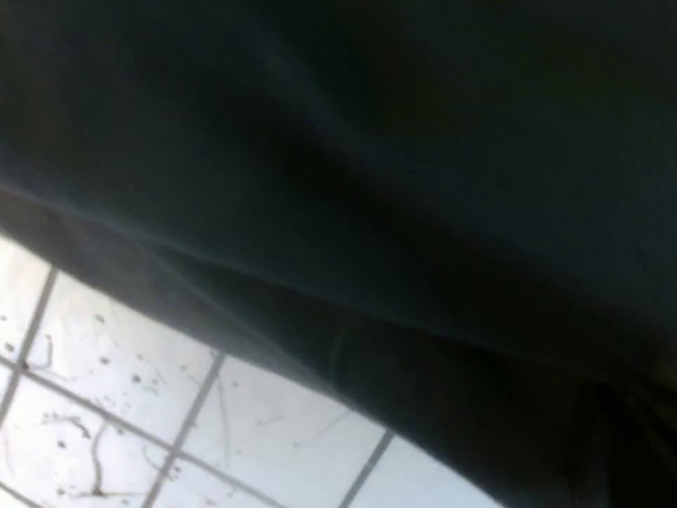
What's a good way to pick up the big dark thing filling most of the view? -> Pinch a fold gently and lift slowly.
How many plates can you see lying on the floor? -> There are no plates in view.
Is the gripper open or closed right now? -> I can't tell, because the gripper's fingers aren't clearly visible in this photo.
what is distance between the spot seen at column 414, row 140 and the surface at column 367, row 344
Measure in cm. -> 5.0 cm.
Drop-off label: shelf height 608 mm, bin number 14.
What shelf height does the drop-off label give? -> The label gives a shelf height of 608 mm.
